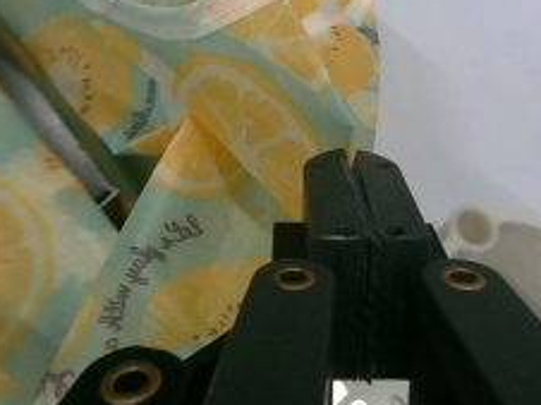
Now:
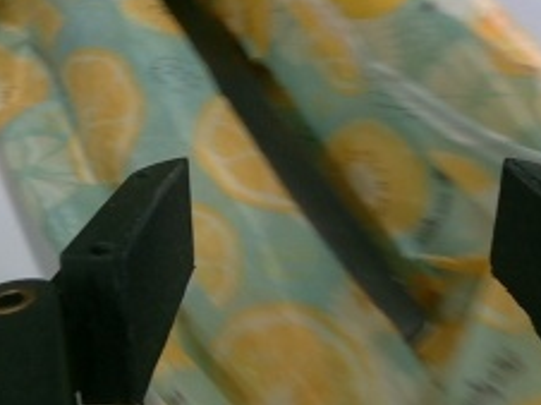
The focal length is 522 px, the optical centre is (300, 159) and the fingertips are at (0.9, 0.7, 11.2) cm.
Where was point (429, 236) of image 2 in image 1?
[137, 128]
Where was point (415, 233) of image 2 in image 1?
[124, 127]
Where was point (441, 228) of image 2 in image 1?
[148, 119]
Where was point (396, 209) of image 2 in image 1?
[102, 105]
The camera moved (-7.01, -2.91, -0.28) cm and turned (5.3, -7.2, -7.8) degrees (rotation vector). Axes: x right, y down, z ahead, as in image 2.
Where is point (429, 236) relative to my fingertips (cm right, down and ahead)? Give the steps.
In image 1: (137, 128)
Lens distortion: small
Without the rotation = (137, 128) rotated by (-5.3, 7.2, 7.8) degrees = (209, 160)
Disparity in x = 209 − 429 = -220 px
Pixels from centre = 209 − 300 = -91 px
Depth = (focal length × move right − pixels from centre × move ahead) ÷ disparity = (522 × (-7.01) − (-91) × (-0.28)) ÷ (-220) = (-3659.22 − 25.48) ÷ (-220) = -3684.7 ÷ (-220) = 16.7 cm
Right of the camera = (x − centre x) × depth ÷ focal length = (429 − 300) × 16.7 ÷ 522 = 4.1 cm
Down from the camera = (y − centre y) × depth ÷ focal length = (236 − 159) × 16.7 ÷ 522 = 2.5 cm
Offset = (right, down, depth) − fingertips = (4.1, 2.5, 16.7) − (0.9, 0.7, 11.2) = (3.2, 1.8, 5.5) cm
Between the fingers? no
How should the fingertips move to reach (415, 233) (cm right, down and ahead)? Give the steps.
In image 1: (124, 127)
Lens distortion: small
Without the rotation = (124, 127) rotated by (-5.3, 7.2, 7.8) degrees = (197, 157)
Disparity in x = 197 − 415 = -218 px
Pixels from centre = 197 − 300 = -103 px
Depth = (focal length × move right − pixels from centre × move ahead) ÷ disparity = (522 × (-7.01) − (-103) × (-0.28)) ÷ (-218) = (-3659.22 − 28.84) ÷ (-218) = -3688.06 ÷ (-218) = 16.9 cm
Right of the camera = (x − centre x) × depth ÷ focal length = (415 − 300) × 16.9 ÷ 522 = 3.7 cm
Down from the camera = (y − centre y) × depth ÷ focal length = (233 − 159) × 16.9 ÷ 522 = 2.4 cm
Offset = (right, down, depth) − fingertips = (3.7, 2.4, 16.9) − (0.9, 0.7, 11.2) = (2.8, 1.7, 5.7) cm
Between the fingers? no
